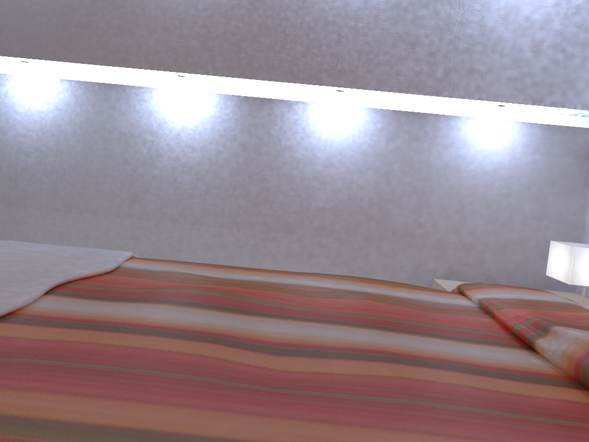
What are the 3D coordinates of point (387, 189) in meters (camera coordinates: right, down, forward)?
(0.58, -0.20, 3.16)

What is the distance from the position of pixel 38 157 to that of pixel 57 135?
7.3 inches

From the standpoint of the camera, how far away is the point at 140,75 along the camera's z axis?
10.3 feet

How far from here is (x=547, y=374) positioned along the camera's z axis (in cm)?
108

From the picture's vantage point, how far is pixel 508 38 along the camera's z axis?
2.85 metres

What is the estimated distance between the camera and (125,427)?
67cm

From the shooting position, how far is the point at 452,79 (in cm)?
288

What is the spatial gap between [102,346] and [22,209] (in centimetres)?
270

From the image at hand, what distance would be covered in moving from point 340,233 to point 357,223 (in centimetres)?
12

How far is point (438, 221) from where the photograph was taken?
10.4 feet

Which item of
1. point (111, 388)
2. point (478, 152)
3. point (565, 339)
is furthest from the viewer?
point (478, 152)

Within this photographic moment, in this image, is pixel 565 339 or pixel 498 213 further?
pixel 498 213

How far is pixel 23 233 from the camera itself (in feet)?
10.7

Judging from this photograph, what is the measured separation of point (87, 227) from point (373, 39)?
2.08m

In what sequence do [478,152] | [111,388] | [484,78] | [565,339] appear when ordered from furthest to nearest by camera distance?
[478,152] → [484,78] → [565,339] → [111,388]

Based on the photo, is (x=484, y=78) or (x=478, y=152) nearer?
(x=484, y=78)

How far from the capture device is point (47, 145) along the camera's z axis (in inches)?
126

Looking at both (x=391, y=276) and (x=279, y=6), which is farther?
(x=391, y=276)

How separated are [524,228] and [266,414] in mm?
2835

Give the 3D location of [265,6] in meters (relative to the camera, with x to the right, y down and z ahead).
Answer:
(-0.16, -1.21, 2.88)

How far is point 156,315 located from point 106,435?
1.78ft

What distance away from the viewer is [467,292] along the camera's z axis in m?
1.81

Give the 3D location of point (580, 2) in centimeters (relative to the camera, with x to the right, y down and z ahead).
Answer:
(158, -121, 282)
